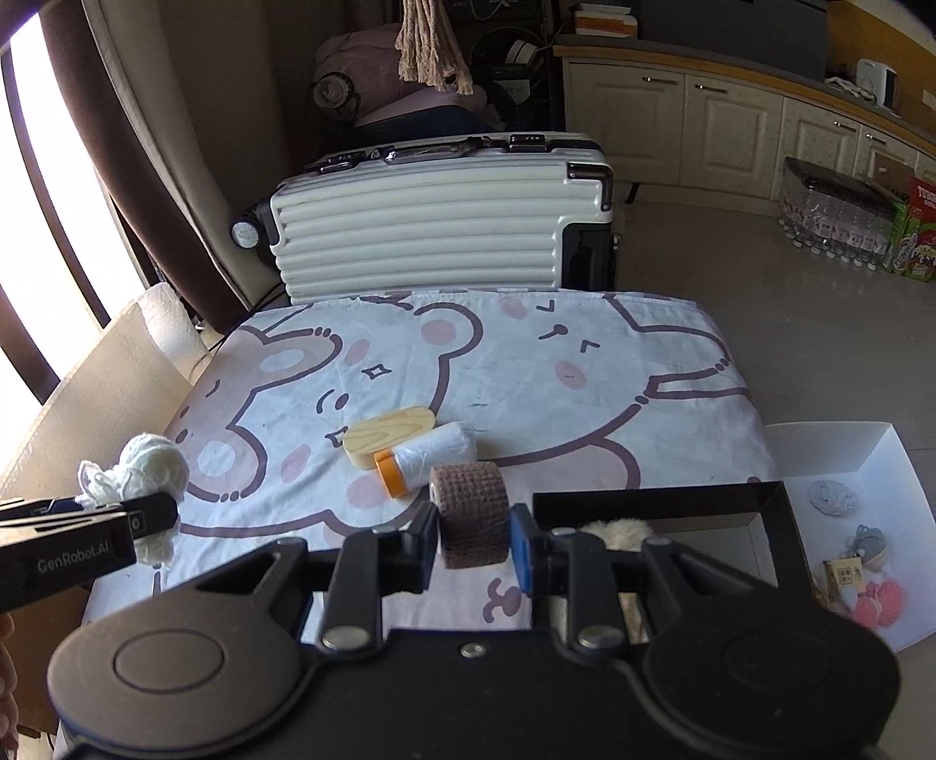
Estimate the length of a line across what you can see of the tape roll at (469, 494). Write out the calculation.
Physical span ≈ 3.4 cm
Edge pixels: (464, 465), (477, 565)
Span in pixels = √((477 − 464)² + (565 − 465)²) = 101 px
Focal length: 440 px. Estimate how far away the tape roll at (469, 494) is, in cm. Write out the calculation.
Depth = focal length × physical span ÷ span in pixels = 440 × 3.4 ÷ 101 = 14.8 cm
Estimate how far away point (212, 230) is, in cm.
51.7
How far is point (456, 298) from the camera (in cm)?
57.6
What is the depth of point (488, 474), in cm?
14.4
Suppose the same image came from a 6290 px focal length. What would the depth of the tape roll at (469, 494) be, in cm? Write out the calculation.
Depth = focal length × physical span ÷ span in pixels = 6290 × 3.4 ÷ 101 = 211.7 cm
